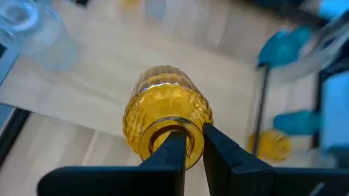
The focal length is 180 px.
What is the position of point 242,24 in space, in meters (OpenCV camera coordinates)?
(0.206, -0.234, 0.544)

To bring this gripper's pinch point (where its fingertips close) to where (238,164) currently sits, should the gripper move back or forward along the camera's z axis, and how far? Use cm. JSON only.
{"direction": "back", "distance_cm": 5.0}

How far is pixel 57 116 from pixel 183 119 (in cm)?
25.6

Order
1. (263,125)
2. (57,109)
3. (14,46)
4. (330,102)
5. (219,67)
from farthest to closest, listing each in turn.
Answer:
(330,102), (263,125), (219,67), (57,109), (14,46)

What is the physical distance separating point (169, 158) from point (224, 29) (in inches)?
21.35

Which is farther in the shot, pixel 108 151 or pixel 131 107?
pixel 108 151

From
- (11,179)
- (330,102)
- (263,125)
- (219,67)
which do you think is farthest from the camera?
(330,102)

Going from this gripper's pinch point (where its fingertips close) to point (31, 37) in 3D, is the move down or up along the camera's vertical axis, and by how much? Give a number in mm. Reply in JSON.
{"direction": "up", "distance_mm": 92}

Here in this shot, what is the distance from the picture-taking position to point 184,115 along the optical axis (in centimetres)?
9.8

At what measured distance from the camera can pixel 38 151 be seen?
38.0 cm

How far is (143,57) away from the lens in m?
0.311

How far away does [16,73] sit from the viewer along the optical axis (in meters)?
0.272

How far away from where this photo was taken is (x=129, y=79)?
29.8cm

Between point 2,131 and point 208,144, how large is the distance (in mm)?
475

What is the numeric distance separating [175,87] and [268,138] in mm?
367

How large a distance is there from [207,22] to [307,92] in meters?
0.368

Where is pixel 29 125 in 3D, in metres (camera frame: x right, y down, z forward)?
(-0.327, 0.055, 0.388)

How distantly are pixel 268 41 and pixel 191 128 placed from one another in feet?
1.633

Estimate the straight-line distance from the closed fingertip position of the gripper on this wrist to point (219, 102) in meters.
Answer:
0.216

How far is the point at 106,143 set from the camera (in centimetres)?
40.5

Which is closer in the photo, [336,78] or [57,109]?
[57,109]

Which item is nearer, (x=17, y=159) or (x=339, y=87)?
(x=17, y=159)

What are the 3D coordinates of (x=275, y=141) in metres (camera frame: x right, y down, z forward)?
(0.213, 0.089, 0.377)

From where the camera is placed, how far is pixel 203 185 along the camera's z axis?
41.8 cm

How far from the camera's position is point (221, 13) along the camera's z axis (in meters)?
0.540

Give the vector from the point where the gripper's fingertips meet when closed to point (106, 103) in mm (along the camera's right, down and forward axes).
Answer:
(-122, -14, 174)

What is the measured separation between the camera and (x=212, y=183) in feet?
0.255
